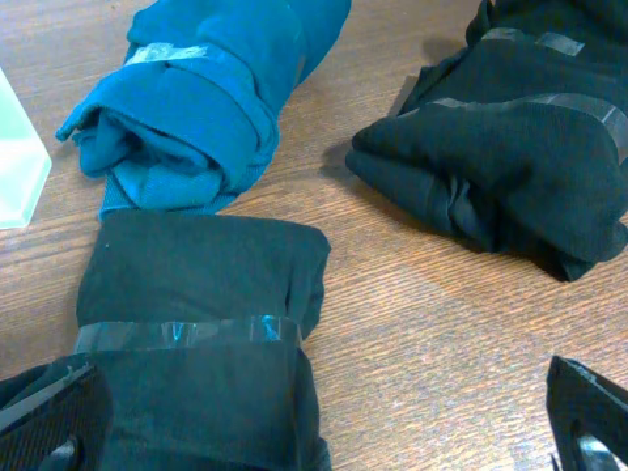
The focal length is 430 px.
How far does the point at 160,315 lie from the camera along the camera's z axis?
0.177 meters

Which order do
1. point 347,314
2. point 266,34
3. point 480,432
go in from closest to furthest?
point 480,432, point 347,314, point 266,34

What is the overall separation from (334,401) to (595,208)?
0.152 metres

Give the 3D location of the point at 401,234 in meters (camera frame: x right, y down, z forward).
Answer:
(0.051, 0.000, 0.248)

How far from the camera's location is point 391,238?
246mm

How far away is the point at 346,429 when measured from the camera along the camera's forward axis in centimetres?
18.8

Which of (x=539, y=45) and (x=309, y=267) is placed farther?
(x=539, y=45)

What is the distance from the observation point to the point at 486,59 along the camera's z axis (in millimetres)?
273

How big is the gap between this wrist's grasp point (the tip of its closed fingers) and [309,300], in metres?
0.111

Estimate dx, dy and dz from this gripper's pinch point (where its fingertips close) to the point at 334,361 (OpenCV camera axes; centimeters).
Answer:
(1.1, 2.7, 11.1)

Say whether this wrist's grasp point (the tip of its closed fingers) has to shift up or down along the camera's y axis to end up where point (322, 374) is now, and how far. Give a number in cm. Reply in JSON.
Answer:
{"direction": "down", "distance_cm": 3.2}

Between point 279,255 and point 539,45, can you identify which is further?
point 539,45

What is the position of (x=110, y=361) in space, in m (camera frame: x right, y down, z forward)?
(-0.080, 0.049, 0.165)

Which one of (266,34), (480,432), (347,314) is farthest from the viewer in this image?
(266,34)

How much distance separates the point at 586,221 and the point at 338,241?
124 mm

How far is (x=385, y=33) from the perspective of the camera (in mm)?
372

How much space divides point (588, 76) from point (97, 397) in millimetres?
273

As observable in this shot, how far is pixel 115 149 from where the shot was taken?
0.223 m

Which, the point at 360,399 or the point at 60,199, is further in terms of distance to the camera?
the point at 60,199

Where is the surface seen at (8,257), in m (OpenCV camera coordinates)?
(-0.179, 0.013, 0.244)

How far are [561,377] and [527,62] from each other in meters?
0.229

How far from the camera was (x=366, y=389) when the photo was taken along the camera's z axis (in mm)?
198

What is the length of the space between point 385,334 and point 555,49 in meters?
0.203

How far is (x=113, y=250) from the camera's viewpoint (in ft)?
0.642

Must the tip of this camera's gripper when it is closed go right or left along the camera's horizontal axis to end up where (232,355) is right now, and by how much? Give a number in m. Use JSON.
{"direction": "left", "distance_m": 0.031}

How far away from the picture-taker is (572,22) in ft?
0.886

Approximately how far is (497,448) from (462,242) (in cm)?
10.7
